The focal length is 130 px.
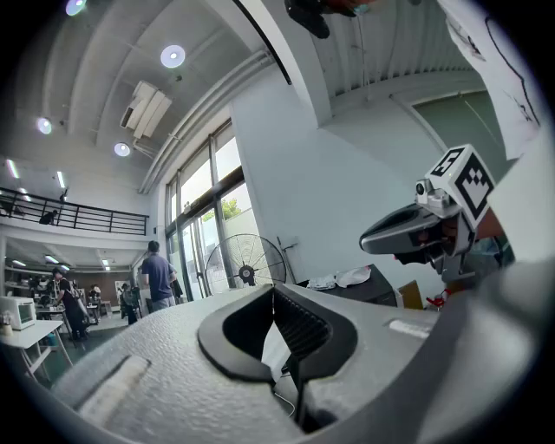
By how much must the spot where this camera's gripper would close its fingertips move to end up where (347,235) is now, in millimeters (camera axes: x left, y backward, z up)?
(-670, -1026, -112)

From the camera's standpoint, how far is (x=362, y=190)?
1112mm

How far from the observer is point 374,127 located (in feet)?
3.54

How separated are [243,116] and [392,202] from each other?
8.804ft

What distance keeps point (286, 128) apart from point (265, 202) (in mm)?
1056

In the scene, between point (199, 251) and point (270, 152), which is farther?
point (199, 251)

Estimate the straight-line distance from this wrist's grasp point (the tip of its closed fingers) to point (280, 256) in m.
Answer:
1.30

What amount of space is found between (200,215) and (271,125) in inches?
94.35

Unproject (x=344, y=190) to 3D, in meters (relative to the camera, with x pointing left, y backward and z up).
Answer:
(-0.684, -1.188, 0.272)

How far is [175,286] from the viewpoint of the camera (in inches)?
105.11

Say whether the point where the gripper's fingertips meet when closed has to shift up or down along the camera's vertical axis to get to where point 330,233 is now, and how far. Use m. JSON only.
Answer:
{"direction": "down", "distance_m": 0.100}

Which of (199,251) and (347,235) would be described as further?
(199,251)

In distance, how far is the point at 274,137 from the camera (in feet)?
5.39

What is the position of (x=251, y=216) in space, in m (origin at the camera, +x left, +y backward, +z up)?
(0.378, -2.108, 0.026)

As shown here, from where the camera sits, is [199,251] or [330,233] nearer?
[330,233]

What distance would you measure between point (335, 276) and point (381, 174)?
3.464 ft

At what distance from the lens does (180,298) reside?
2.99 meters

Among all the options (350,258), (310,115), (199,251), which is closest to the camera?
(350,258)

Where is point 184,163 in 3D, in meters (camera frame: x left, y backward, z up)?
(3.069, -3.728, 1.844)

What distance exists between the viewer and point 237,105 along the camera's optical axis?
7.446ft

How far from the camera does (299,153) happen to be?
1.45 metres

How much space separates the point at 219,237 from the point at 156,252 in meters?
1.15

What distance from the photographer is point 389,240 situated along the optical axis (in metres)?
0.12

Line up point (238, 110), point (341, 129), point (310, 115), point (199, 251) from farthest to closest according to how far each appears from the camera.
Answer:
1. point (199, 251)
2. point (238, 110)
3. point (310, 115)
4. point (341, 129)

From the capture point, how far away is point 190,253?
9.376ft

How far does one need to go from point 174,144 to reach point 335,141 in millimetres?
4413

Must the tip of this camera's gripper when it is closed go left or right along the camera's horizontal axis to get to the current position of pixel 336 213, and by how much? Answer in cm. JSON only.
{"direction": "right", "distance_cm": 58.2}
